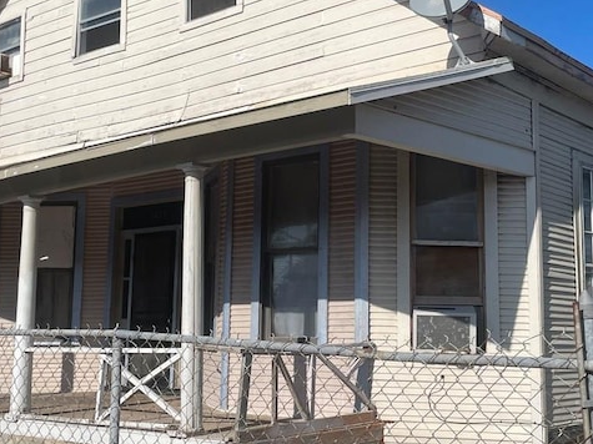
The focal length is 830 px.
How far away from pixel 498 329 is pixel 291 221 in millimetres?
2387

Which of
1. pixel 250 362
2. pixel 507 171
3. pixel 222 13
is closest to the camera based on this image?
pixel 250 362

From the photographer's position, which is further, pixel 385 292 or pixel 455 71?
pixel 385 292

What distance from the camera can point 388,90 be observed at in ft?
21.1

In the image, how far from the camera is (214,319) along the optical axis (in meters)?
9.42

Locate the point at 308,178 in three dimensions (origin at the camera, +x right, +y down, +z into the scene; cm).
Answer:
(13, -45, 870)

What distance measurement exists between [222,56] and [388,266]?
325 cm

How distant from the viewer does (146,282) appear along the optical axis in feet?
37.0

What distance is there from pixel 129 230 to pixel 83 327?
1.48 metres

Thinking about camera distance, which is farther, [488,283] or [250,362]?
[488,283]

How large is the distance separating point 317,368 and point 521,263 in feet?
7.32

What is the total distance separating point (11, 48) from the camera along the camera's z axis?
12.2m

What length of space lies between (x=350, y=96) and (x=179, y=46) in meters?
4.26

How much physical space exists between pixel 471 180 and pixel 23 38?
7139 millimetres

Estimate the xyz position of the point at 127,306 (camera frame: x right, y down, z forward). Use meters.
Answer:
(-2.30, 1.15, 11.34)

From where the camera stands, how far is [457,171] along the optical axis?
26.8 feet

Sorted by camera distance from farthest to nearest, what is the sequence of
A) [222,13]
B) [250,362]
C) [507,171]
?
[222,13] → [507,171] → [250,362]

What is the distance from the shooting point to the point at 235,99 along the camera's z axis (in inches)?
366

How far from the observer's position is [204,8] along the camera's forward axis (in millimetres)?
9873

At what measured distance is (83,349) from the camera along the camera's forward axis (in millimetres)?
7562

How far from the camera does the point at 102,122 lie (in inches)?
416

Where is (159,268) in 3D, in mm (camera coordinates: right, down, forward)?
(-1846, 629, 11147)

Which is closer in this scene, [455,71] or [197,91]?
[455,71]
